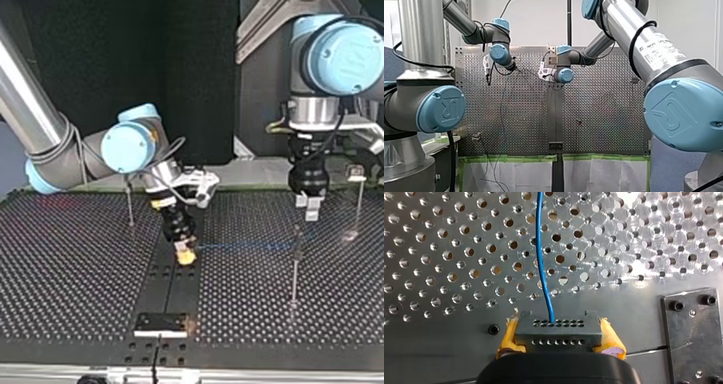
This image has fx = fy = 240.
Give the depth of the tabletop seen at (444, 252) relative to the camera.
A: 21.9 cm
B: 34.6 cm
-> A
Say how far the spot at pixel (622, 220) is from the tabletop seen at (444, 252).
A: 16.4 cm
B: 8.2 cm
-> A
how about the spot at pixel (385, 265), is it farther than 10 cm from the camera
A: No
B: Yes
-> B
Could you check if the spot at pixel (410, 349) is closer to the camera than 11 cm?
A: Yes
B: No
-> B
